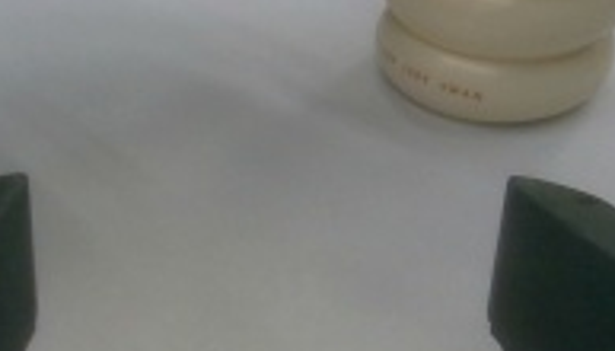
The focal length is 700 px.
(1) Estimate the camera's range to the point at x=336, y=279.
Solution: From the viewpoint of this photo, the point at x=336, y=279 is 0.249 m away.
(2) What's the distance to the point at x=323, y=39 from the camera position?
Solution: The image puts the point at x=323, y=39 at a depth of 0.373 m.
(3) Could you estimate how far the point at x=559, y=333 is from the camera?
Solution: Seen from the camera, the point at x=559, y=333 lies at a depth of 0.095 m.
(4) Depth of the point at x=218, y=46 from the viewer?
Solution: In this image, the depth of the point at x=218, y=46 is roughly 0.368 m.
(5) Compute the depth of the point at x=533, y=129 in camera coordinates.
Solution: The camera sees the point at x=533, y=129 at a depth of 0.316 m.
